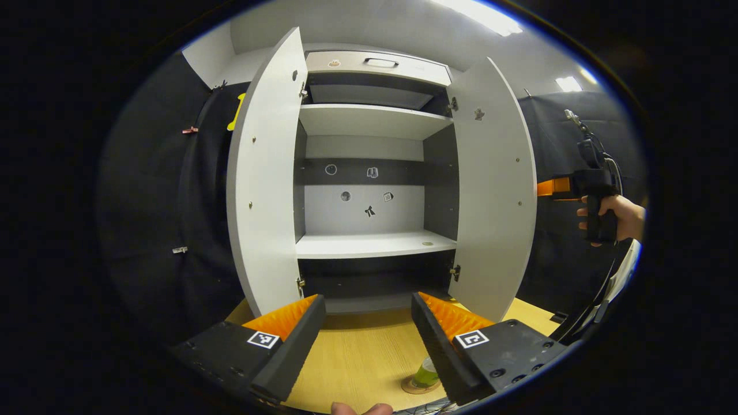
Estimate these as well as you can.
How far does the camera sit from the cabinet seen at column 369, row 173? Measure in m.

~0.700m

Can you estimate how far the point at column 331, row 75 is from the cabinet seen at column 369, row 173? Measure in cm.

~44.0cm

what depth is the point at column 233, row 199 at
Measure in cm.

~16.1cm

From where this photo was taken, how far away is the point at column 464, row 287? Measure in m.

~0.438m

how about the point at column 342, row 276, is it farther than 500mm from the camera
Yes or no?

Yes

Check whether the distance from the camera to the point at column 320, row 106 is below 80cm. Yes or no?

Yes

